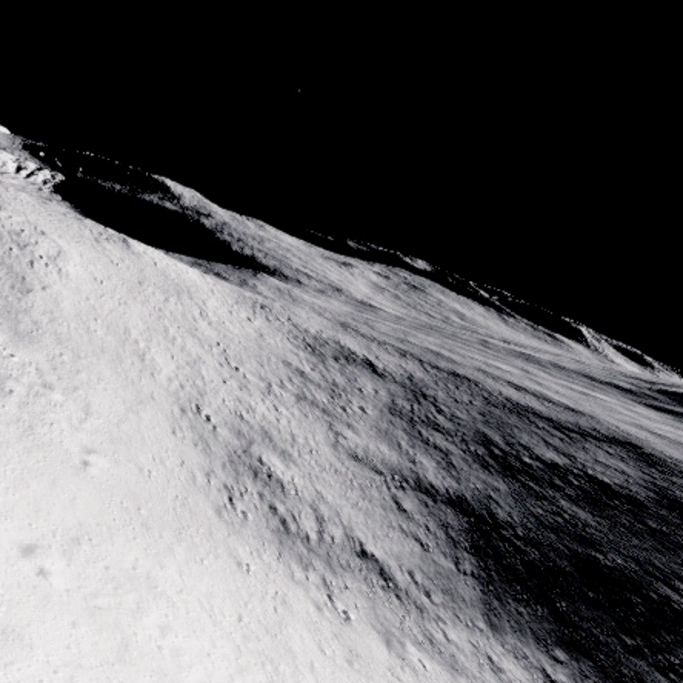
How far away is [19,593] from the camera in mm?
13753

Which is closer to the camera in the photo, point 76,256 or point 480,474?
point 76,256

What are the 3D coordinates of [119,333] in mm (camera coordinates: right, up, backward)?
(-16286, 527, -37297)

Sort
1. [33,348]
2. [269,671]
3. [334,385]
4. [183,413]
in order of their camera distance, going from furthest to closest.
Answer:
[334,385] > [183,413] > [33,348] > [269,671]

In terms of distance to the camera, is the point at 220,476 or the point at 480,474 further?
the point at 480,474

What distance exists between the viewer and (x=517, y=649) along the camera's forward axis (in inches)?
1174

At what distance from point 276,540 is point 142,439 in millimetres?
9625

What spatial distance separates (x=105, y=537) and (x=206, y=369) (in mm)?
23610

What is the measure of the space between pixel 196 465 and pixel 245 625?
11730mm

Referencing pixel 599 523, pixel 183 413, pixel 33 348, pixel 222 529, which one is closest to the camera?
pixel 222 529

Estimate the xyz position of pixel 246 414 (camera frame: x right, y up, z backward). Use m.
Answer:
(-7.40, -5.92, -39.60)

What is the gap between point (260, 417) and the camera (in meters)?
40.5

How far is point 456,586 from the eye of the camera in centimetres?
3343

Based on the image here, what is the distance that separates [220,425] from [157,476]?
30.3ft

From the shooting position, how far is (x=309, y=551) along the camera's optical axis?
29.3m

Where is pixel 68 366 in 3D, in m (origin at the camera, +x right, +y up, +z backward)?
(-15.86, -1.56, -29.67)

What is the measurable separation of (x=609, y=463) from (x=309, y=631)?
5493 cm

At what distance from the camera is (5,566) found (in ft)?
47.2

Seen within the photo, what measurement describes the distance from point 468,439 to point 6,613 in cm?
5081

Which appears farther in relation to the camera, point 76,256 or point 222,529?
point 76,256

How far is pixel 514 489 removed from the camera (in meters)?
49.1

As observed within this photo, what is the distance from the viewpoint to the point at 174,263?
64079mm

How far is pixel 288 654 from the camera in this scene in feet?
65.3
